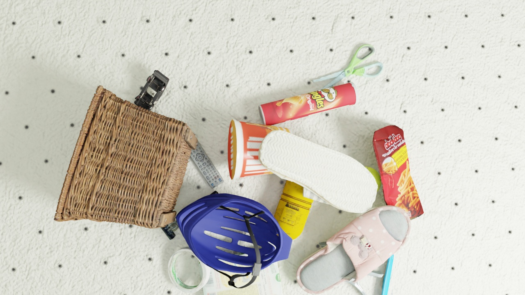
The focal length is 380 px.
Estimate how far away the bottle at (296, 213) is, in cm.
81.2
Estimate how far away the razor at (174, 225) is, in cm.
81.6
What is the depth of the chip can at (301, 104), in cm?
83.2
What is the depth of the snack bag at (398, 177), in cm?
82.9
